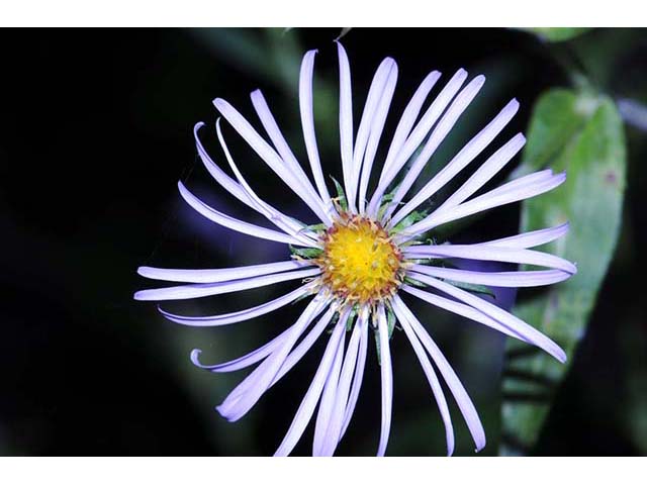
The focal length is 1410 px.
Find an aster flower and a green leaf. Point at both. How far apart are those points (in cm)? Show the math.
Aster flower: at (368, 249), depth ≈ 13.5 cm
Green leaf: at (587, 244), depth ≈ 14.6 cm
Gap in the image plane ≈ 2.3 cm
Depth gap = 14.6 − 13.5 = 1.1 cm
Total distance = √(gap in the image plane² + depth gap²) = √(2.3² + 1.1²) = 2.5 cm
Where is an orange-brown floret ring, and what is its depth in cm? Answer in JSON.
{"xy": [359, 261], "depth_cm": 13.6}
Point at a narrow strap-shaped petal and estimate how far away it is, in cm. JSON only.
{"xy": [219, 286], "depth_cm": 13.3}
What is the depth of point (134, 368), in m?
0.158
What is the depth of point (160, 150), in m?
0.151
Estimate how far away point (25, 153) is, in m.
0.154
